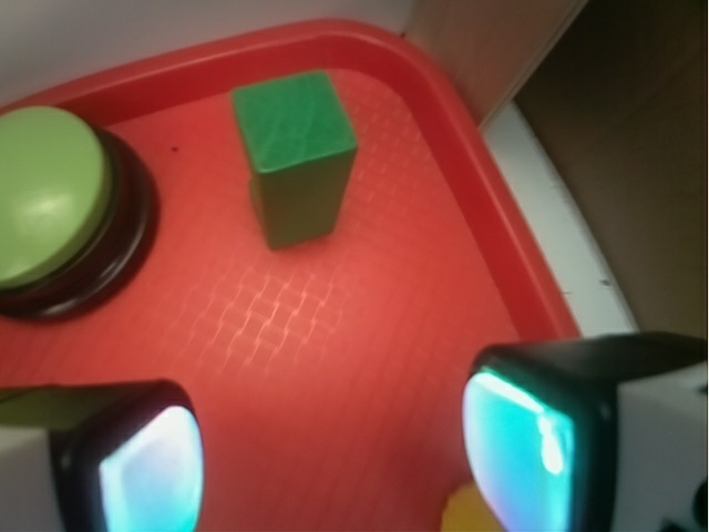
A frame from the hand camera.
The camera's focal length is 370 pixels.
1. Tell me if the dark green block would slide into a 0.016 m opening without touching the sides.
no
